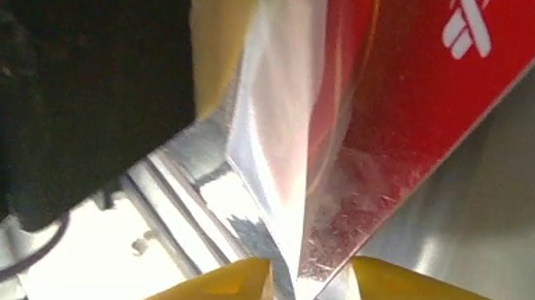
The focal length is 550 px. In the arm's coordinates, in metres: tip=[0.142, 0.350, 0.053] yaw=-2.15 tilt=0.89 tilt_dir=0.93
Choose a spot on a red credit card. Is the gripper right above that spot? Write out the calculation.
Red credit card: pixel (443, 9)
Where the gripper would land: (445, 200)
Error right in the image ≈ 0.012 m
Error up in the image ≈ 0.048 m
Image right, in the arm's axes = (cos(yaw), sin(yaw)) = (cos(-2.15), sin(-2.15)) = (-0.547, -0.837)
Image up, in the arm's axes = (-sin(yaw), cos(yaw)) = (0.837, -0.547)
Move = error right * image right + error up * image up = 0.012 * (-0.547, -0.837) + 0.048 * (0.837, -0.547) = (0.034, -0.036) m
Target = tip + move = (0.142, 0.350) + (0.034, -0.036) = (0.176, 0.314) m
Length of the move = sqrt(0.034^2 + (-0.036)^2) = 0.050 m
Lined up (within 0.02 m)? 0.050 >= 0.02, so no
